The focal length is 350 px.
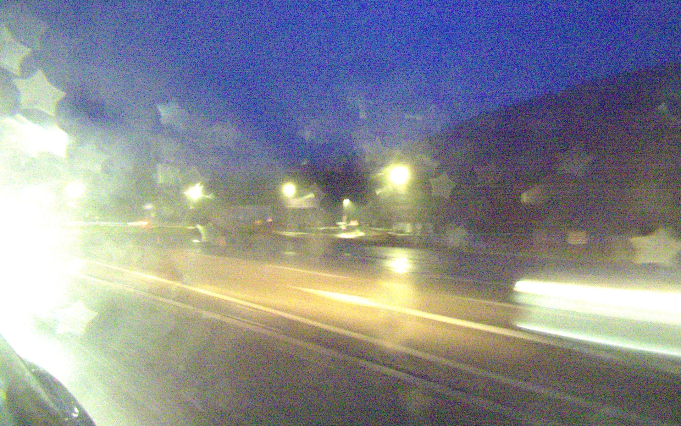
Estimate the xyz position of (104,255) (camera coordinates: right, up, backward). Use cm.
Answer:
(-967, -176, -1480)

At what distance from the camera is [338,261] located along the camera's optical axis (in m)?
10.7

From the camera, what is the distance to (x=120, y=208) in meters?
43.6

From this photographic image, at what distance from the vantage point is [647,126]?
37.8 m

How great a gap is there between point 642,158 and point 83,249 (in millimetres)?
54140

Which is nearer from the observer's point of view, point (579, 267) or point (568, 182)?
point (579, 267)

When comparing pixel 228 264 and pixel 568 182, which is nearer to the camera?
pixel 228 264

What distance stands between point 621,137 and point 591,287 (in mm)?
44189

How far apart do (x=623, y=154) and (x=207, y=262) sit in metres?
49.5

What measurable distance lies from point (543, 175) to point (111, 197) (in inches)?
3134

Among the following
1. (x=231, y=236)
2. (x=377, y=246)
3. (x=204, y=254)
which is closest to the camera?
(x=204, y=254)

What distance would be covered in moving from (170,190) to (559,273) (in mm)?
49974

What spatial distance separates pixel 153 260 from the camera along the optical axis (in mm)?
12374

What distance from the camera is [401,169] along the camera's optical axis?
60914 mm

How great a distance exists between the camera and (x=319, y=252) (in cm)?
1352

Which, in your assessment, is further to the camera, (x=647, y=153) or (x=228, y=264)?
(x=647, y=153)

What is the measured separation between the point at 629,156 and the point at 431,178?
70.7 feet

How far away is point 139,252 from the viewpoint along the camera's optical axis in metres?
15.4

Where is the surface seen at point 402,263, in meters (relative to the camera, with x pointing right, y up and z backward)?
(1.93, -1.43, -10.10)

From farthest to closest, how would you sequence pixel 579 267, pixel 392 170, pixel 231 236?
1. pixel 392 170
2. pixel 231 236
3. pixel 579 267

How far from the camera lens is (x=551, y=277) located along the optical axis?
25.1 feet

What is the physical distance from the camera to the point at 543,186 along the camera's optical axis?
248 feet

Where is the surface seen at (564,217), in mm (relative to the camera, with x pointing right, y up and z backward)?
(45109, -993, -69725)
